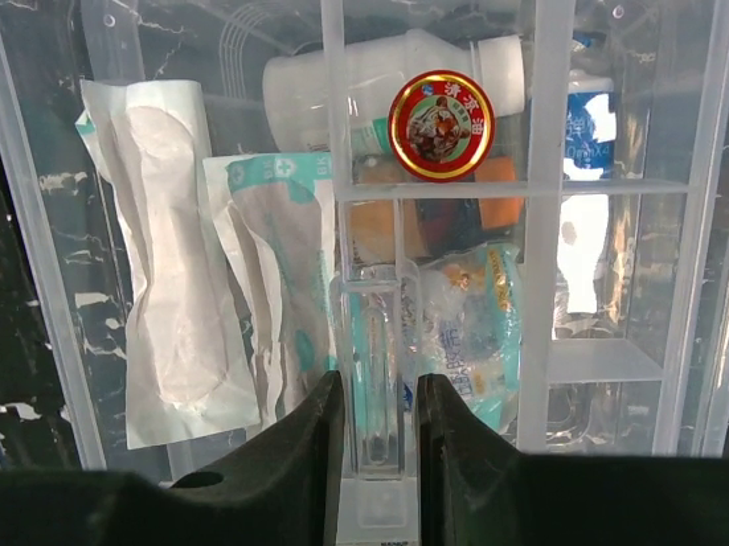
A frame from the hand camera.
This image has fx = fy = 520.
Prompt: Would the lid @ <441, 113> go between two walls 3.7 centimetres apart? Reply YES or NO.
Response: YES.

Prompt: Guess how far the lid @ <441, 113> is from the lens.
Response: 0.121 metres.

